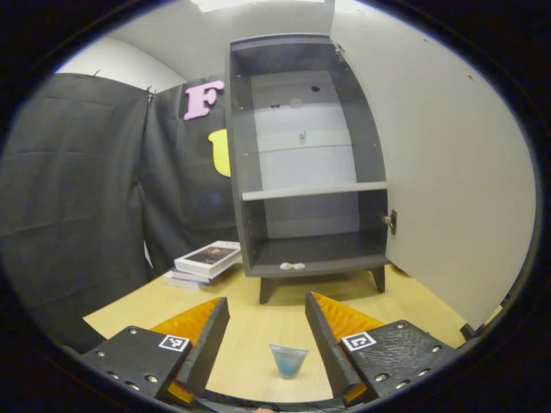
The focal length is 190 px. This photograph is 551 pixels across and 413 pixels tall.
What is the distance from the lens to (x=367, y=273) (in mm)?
546

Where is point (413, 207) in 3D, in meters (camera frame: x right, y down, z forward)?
(0.259, 0.001, 0.273)

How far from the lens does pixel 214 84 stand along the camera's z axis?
3.084 ft

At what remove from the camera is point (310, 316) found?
12.3cm

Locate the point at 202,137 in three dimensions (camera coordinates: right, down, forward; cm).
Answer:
(-42.7, -46.8, 95.4)

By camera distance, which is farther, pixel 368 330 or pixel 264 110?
pixel 264 110

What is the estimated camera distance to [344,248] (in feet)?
1.673

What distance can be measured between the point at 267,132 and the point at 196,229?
2.392 feet

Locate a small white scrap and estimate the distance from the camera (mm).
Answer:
(288,266), 428 mm

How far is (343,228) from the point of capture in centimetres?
67.1

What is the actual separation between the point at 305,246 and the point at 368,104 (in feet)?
1.727

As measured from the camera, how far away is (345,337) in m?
0.072

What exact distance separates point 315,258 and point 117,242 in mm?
1004

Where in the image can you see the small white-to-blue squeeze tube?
[288, 360]

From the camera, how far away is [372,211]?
0.504m

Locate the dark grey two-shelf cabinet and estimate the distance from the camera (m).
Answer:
(306, 166), 0.681 m

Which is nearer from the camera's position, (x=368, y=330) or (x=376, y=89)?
(x=368, y=330)

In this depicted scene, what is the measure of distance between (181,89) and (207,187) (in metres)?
0.886

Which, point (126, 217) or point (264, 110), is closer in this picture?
point (264, 110)

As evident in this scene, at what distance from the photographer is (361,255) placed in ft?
1.429
